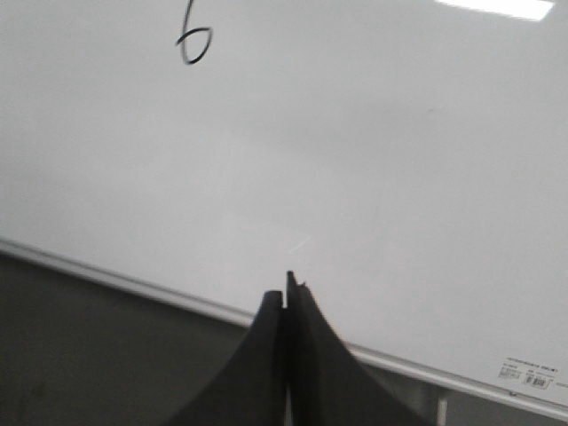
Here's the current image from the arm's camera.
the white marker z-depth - Not in view.
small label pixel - x=527, y=373
